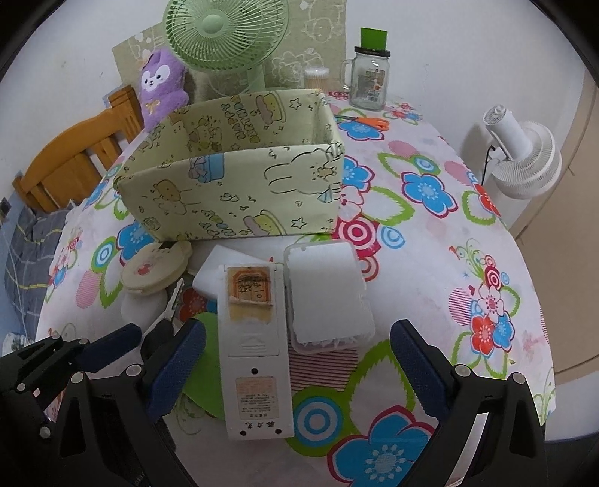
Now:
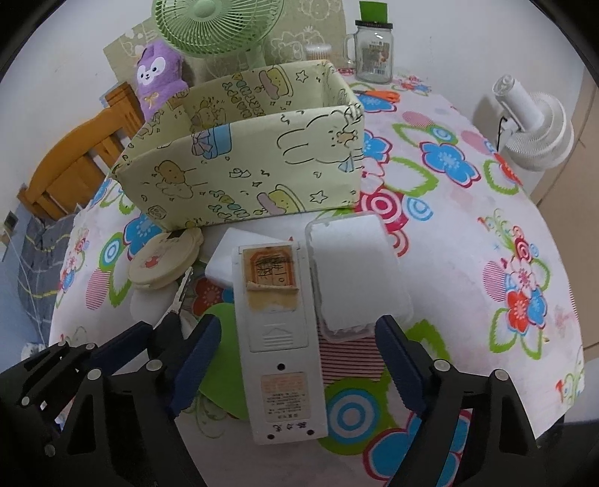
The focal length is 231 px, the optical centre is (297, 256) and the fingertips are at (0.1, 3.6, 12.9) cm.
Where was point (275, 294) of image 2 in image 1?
[253, 308]
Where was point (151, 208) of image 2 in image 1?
[147, 219]
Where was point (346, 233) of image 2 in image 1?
[319, 258]
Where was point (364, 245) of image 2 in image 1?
[334, 270]
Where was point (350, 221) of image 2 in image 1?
[324, 248]
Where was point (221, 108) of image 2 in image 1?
[218, 127]
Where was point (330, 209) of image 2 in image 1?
[309, 234]
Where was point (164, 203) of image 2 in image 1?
[159, 216]
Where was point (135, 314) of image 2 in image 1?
[125, 316]
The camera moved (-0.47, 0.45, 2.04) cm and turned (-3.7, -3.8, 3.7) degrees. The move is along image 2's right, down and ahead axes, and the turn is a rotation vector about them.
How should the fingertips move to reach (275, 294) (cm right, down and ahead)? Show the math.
Same point in image 1: (253, 308)
Lens distortion: small
With the camera's turn undone = (253, 308) rotated by (3.7, 3.8, -3.7) degrees = (272, 294)
Shift in x = 272 - 275 = -3 px, too small to triangulate
Estimated depth ≈ 12.4 cm
Right of the camera = (x - centre x) * depth / focal length = (275 - 297) * 12.4 / 231 = -1.2 cm
Down from the camera = (y - centre y) * depth / focal length = (294 - 256) * 12.4 / 231 = 2.0 cm
Offset = (right, down, depth) - fingertips = (-1.2, 2.0, 12.4) - (0.1, 3.6, 12.9) = (-1.3, -1.6, -0.5) cm
Between the fingers? maybe
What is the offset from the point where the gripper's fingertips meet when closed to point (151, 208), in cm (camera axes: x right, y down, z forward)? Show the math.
Same point in image 1: (147, 219)
Lens distortion: too large to triangulate
Estimated depth ≈ 17.5 cm
Right of the camera ≈ -13.2 cm
Down from the camera ≈ -4.4 cm
Offset = (right, down, depth) - fingertips = (-13.2, -4.4, 17.5) - (0.1, 3.6, 12.9) = (-13.3, -8.0, 4.6) cm
Between the fingers? no
